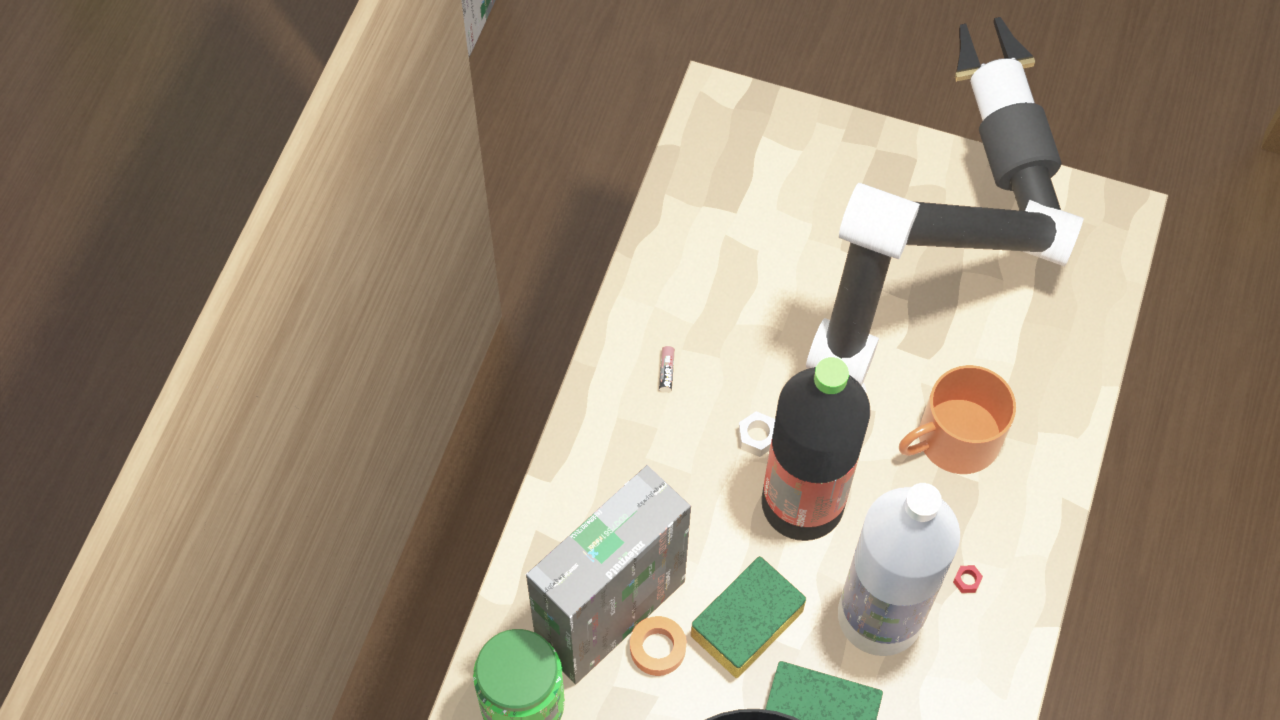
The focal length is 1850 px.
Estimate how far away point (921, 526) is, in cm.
163.5
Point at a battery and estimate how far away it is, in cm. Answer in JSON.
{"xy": [666, 369], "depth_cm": 200.6}
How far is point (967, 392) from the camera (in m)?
1.99
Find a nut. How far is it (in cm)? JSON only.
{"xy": [973, 573], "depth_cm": 190.9}
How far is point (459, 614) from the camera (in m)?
2.79
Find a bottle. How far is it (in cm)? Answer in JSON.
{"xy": [814, 450], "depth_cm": 172.8}
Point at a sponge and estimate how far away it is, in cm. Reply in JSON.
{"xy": [748, 616], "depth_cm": 185.4}
